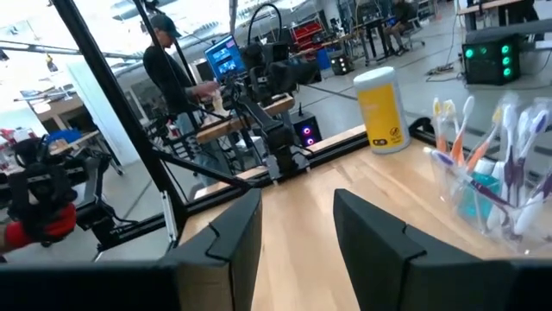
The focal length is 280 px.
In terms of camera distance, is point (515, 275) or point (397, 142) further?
point (397, 142)

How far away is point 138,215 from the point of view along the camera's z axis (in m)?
3.322

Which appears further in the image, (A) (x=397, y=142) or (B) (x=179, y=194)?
(B) (x=179, y=194)

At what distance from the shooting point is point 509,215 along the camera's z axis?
37.4 cm

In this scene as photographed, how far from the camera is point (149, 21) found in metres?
1.914

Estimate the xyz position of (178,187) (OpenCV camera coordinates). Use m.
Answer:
(-0.301, 0.107, 0.882)

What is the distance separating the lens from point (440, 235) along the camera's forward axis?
1.481 ft

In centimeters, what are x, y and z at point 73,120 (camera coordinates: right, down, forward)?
(-383.3, -62.0, 530.4)

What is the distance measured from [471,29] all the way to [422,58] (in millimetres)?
1761

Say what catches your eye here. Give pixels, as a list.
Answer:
- person (172, 73)

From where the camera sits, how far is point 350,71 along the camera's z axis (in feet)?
19.292

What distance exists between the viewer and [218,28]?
512.8 centimetres

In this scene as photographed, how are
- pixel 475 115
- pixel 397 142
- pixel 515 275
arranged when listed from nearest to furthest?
pixel 515 275
pixel 397 142
pixel 475 115

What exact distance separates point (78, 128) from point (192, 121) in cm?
446.0

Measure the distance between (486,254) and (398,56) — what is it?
19.421 ft

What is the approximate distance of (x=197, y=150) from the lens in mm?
2213

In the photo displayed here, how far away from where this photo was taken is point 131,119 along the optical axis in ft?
2.491

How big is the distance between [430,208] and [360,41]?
573.3cm
